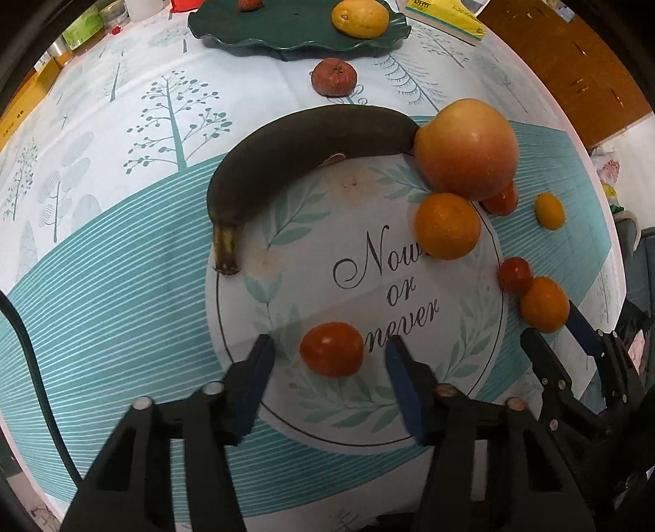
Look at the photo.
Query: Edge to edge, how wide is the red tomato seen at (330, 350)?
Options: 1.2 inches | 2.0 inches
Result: 1.2 inches
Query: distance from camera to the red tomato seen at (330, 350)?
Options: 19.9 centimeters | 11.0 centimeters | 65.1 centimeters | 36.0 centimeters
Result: 11.0 centimeters
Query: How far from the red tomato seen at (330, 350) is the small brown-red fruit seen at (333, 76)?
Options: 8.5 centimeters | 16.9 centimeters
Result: 16.9 centimeters
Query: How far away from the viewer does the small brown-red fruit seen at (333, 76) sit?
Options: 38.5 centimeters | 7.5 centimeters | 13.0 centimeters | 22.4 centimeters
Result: 13.0 centimeters
